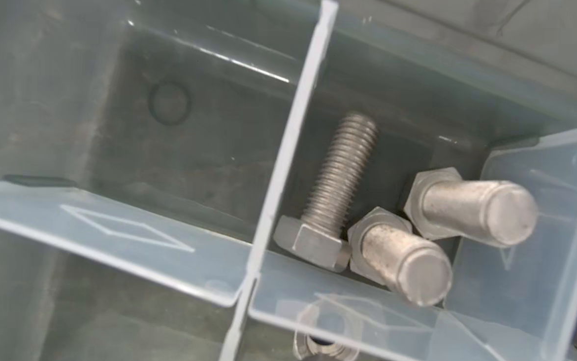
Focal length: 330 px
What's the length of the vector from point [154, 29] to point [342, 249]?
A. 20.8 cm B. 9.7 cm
B. 9.7 cm
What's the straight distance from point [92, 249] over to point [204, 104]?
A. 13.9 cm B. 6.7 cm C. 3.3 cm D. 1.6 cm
B. 6.7 cm
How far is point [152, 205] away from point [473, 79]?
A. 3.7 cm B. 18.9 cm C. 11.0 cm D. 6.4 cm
C. 11.0 cm
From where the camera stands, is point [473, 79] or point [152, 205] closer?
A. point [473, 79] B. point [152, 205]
A. point [473, 79]
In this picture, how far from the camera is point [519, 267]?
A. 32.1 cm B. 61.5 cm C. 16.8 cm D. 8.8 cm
D. 8.8 cm
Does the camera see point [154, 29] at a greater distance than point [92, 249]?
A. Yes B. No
A. Yes
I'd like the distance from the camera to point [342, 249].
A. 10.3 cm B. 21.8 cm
A. 10.3 cm
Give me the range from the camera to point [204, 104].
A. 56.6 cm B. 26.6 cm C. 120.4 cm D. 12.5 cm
D. 12.5 cm
